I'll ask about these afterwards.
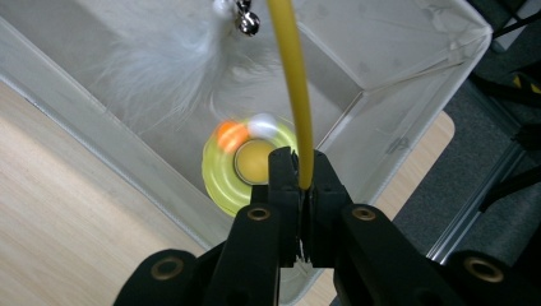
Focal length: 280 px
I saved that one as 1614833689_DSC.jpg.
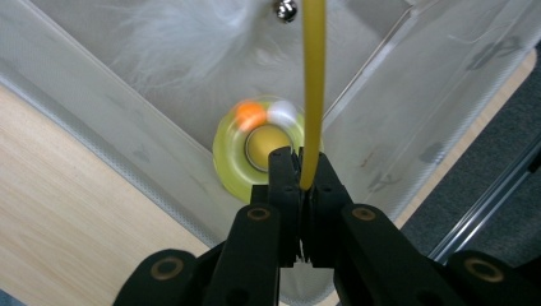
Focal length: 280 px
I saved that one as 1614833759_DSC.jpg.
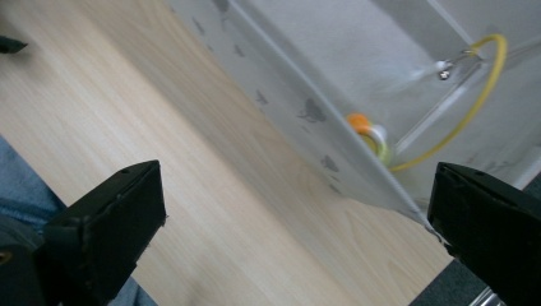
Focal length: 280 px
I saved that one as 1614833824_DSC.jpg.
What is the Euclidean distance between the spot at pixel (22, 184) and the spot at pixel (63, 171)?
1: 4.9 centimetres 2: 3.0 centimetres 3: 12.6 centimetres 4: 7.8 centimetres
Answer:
4
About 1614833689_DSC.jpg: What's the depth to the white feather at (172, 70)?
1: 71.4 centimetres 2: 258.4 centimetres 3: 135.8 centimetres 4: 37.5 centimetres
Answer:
4
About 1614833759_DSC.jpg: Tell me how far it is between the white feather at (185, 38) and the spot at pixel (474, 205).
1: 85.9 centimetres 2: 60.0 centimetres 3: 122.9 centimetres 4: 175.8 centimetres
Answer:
3
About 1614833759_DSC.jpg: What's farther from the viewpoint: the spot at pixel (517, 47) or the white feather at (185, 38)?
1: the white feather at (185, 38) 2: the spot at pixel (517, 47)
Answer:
1
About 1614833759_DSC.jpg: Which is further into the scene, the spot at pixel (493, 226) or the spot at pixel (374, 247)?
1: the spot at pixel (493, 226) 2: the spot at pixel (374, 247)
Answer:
1
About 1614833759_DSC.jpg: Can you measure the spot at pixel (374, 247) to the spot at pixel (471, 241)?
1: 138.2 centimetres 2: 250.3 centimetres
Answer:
1
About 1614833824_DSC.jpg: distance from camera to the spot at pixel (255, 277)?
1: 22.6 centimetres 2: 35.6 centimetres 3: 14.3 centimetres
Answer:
2
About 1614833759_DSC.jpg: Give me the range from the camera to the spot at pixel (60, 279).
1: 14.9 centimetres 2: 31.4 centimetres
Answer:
2
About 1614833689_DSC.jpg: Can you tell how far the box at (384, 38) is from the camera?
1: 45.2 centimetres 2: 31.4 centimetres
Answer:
2
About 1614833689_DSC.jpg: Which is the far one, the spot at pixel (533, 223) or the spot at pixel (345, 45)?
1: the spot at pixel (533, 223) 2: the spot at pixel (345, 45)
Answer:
1
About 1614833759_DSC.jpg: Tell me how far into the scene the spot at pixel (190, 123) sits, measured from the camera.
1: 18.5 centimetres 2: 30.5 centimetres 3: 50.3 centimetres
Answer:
2
